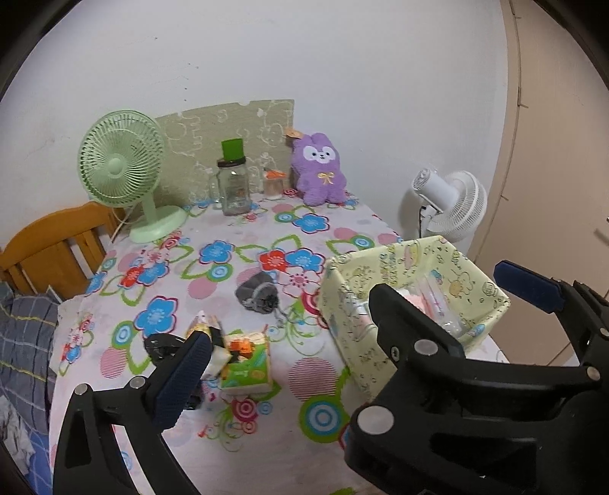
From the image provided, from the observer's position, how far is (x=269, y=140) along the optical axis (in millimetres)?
599

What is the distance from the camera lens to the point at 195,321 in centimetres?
26.4

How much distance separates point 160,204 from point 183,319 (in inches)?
18.72

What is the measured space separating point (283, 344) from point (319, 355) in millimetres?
47

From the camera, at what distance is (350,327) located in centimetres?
22.0

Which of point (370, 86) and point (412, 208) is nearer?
point (370, 86)

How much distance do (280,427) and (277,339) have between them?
0.117 metres

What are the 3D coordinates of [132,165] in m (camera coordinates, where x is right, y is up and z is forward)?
(-0.341, 0.197, 0.332)

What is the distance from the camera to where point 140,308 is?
31.6 centimetres

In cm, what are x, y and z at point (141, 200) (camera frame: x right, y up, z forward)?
(-36.8, 14.6, 41.0)

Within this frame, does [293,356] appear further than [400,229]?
No

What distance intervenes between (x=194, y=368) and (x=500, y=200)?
53.32 inches

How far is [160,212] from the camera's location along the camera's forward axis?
0.547m

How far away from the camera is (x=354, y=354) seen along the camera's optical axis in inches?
8.83

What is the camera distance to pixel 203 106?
47.8cm

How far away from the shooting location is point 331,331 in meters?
0.284

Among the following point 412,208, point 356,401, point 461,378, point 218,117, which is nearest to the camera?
point 461,378
